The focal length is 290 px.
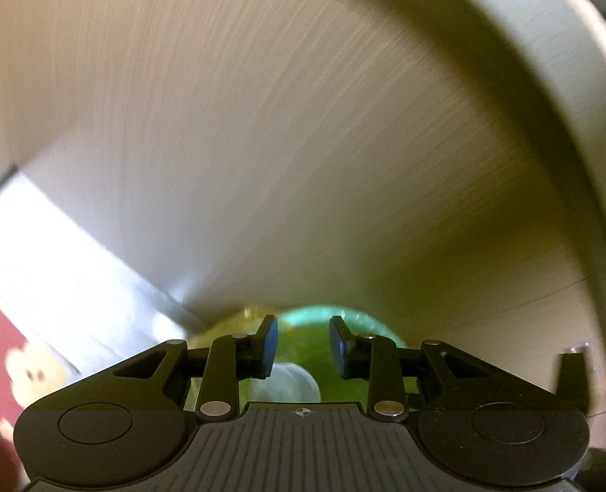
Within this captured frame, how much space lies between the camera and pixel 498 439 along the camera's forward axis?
0.041 meters

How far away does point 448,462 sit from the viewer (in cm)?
3.9

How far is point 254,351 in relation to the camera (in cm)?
9.6

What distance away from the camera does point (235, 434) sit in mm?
50

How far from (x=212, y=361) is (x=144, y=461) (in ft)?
0.141

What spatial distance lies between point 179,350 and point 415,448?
74mm

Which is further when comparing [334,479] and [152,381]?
[152,381]

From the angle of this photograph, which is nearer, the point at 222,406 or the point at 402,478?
the point at 402,478

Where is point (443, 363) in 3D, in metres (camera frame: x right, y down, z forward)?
(0.042, 0.035, 0.076)

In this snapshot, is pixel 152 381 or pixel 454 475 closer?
pixel 454 475

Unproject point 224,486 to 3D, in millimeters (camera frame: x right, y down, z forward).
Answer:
(-14, 41, 37)

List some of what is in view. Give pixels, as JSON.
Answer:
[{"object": "white cup", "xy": [297, 386]}, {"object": "bright white strip", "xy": [65, 268]}, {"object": "green bin", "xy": [321, 319]}]

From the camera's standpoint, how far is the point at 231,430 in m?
0.051

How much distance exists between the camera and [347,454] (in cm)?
4.5

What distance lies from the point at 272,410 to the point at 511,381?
2.50 inches

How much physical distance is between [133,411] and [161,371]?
0.76 inches

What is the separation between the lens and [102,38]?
0.303 feet

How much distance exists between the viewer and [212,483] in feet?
0.122
